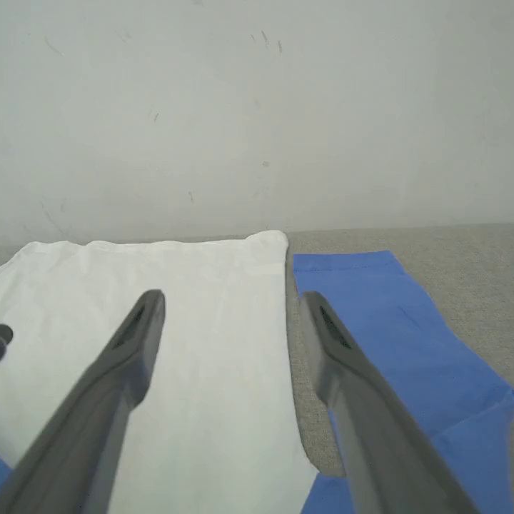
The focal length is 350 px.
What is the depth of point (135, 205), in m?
0.600
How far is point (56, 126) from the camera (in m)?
0.524
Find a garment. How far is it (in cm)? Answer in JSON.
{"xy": [460, 398], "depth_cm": 22.3}
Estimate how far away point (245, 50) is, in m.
0.448
